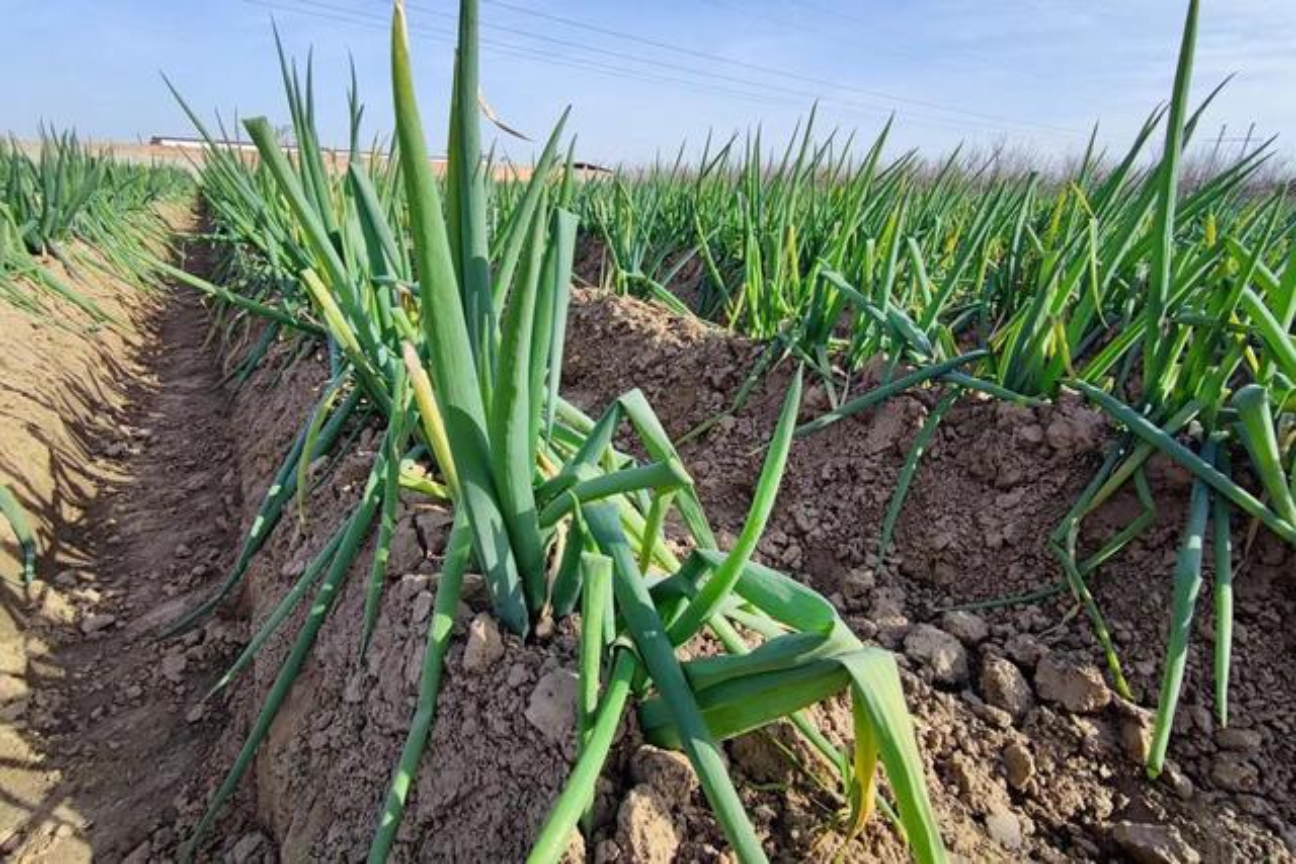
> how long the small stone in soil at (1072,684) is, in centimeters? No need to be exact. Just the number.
4
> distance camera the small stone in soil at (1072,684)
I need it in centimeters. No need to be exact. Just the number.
46
